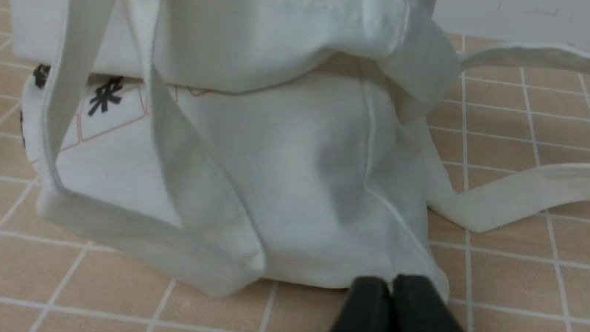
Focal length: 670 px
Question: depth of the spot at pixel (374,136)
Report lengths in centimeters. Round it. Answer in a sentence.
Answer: Looking through the camera, the spot at pixel (374,136) is about 29 cm away.

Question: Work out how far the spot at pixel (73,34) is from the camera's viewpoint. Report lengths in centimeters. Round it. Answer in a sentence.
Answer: The depth of the spot at pixel (73,34) is 25 cm.

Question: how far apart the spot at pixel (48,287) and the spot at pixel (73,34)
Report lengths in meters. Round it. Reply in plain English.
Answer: Straight-line distance, the spot at pixel (48,287) to the spot at pixel (73,34): 0.13 m.

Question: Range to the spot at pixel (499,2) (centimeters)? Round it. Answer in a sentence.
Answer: Relative to the camera, the spot at pixel (499,2) sits at a depth of 54 cm.

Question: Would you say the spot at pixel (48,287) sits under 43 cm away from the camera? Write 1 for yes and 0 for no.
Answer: 1

